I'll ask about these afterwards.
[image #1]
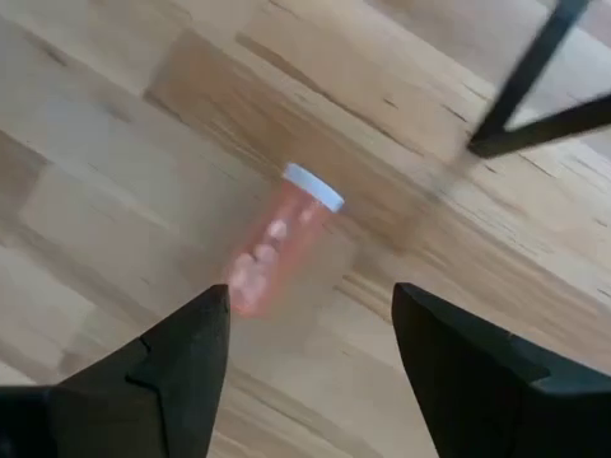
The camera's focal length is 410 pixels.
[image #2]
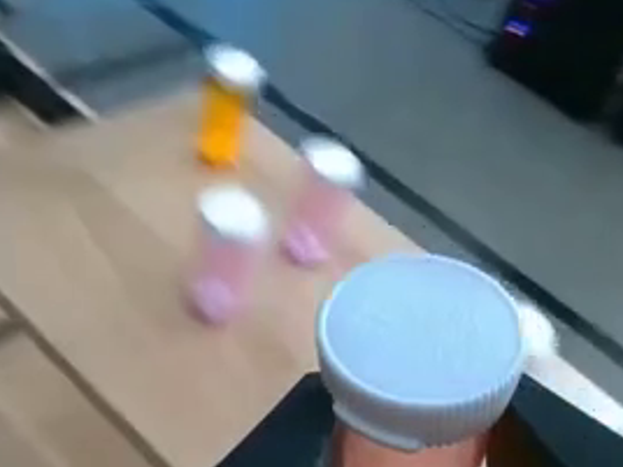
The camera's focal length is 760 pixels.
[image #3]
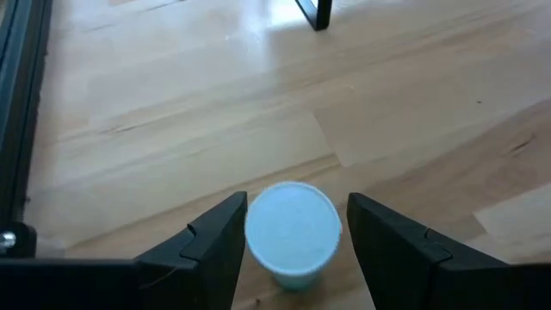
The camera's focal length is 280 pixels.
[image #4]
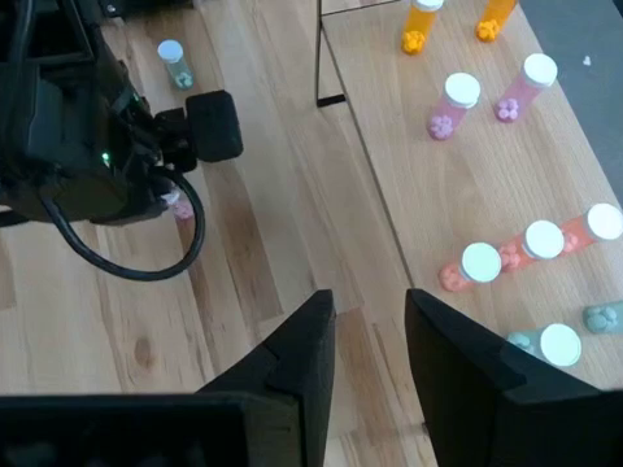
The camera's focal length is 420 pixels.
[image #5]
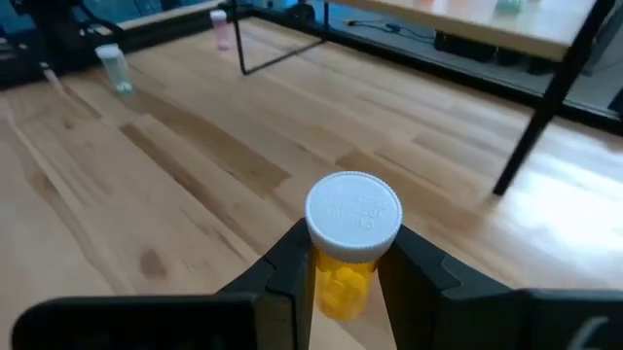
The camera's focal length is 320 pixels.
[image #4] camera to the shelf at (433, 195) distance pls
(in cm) 34.8cm
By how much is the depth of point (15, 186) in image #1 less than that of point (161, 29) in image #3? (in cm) 4.5cm
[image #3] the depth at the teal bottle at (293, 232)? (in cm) 7.3cm
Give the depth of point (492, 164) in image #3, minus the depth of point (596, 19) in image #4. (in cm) -145.9cm
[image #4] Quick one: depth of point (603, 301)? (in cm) 32.3cm
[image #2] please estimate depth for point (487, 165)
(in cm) 236.7cm
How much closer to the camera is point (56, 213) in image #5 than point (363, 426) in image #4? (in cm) 14.4cm
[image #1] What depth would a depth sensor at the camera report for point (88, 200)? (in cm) 17.7cm
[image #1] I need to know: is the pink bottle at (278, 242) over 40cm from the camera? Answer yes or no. no
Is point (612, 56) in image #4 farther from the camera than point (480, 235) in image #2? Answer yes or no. no
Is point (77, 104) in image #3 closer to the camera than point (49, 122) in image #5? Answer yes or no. yes
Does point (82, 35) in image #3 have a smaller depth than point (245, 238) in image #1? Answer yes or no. no
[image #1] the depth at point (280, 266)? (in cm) 18.6cm
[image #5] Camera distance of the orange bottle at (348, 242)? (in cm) 7.6cm
